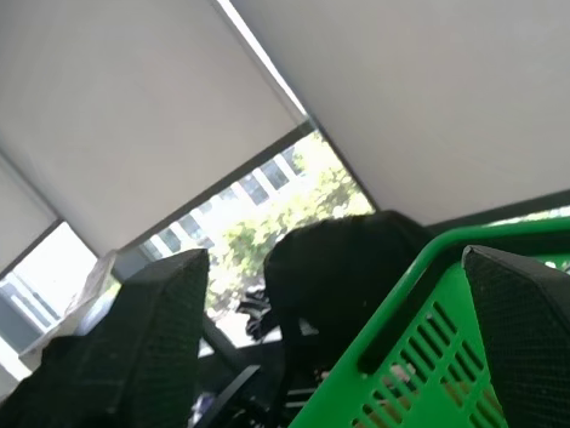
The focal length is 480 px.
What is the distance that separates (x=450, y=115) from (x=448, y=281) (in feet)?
1.553

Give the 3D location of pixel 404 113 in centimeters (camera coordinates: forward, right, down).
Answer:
(84.5, 21.0, -17.7)

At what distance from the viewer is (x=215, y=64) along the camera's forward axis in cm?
105.4

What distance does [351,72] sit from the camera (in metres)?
0.867

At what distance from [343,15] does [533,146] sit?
1.205 ft

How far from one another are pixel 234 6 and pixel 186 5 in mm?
111

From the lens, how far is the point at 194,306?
9.5cm

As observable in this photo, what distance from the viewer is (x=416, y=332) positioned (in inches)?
14.60

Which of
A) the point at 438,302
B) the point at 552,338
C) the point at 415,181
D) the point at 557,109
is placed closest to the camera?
the point at 552,338

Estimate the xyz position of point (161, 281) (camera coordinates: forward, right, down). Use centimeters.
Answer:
(7.9, -2.0, 1.1)

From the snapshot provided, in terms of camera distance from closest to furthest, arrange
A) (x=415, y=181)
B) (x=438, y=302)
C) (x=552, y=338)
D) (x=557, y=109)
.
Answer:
(x=552, y=338), (x=438, y=302), (x=557, y=109), (x=415, y=181)

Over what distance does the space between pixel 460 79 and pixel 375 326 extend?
50.4cm

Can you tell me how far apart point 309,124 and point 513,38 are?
1.571 feet

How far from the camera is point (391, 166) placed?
3.108 ft

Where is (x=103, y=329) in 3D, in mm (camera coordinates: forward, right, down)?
(68, -26, 17)

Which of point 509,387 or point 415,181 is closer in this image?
point 509,387

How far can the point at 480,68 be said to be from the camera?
69.6 centimetres

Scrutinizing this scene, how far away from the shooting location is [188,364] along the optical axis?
87 millimetres

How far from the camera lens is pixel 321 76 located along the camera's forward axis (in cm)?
92.2

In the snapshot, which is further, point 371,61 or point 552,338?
point 371,61

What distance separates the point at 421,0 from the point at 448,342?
52.3 centimetres

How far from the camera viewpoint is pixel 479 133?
76.6 centimetres

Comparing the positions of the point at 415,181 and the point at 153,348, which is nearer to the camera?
the point at 153,348
